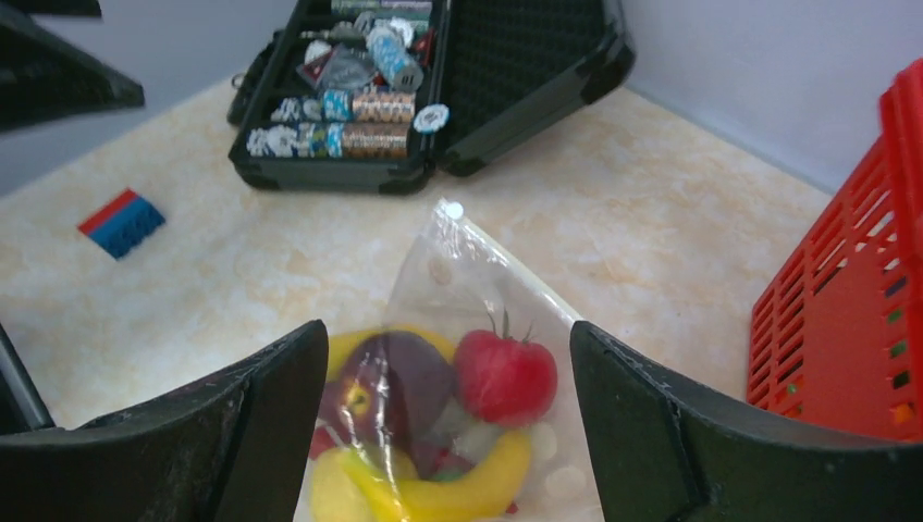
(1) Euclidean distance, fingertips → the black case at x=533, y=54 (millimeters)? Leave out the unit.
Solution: 400
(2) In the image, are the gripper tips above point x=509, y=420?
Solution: yes
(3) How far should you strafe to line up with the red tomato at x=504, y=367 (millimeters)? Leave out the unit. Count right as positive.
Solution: 35
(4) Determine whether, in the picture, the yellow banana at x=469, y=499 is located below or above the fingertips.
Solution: below
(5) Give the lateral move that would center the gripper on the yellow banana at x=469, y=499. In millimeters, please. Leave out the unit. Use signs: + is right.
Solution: 9
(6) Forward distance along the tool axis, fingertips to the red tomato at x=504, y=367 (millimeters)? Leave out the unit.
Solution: 81
